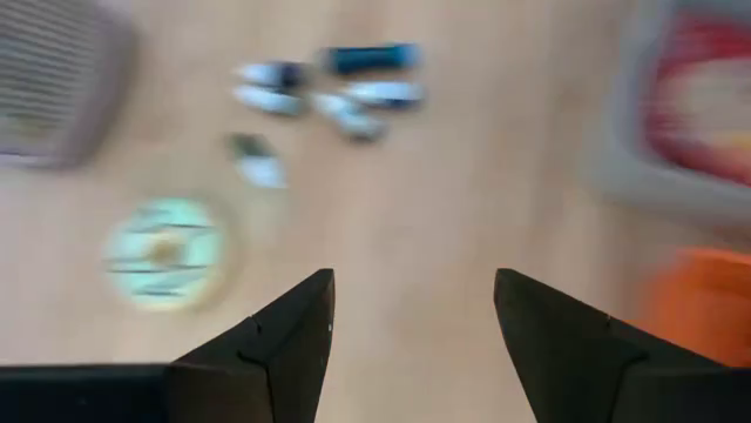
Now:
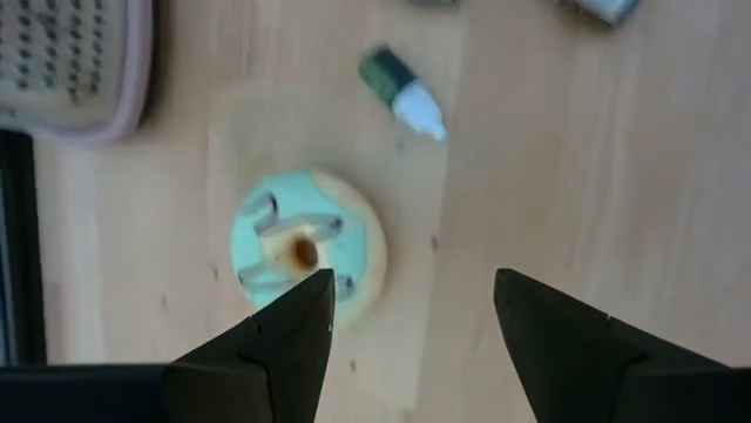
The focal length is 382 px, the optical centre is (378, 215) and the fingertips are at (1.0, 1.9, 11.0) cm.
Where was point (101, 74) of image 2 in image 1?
[56, 120]
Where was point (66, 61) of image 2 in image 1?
[33, 107]
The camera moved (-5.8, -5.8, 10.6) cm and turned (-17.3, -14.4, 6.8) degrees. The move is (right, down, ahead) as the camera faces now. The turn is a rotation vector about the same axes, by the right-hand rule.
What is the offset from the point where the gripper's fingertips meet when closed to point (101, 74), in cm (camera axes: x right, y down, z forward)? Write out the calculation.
Same point in image 1: (56, 120)
Lens distortion: too large to triangulate
Depth by eye ≈ 19.4 cm
Right of the camera ≈ -14.3 cm
Down from the camera ≈ -7.3 cm
From the fingertips = (right, down, depth) − fingertips = (-14.3, -7.3, 19.4) − (1.0, 1.9, 11.0) = (-15.3, -9.2, 8.4) cm
If I closed now, would that point be between the fingertips? no
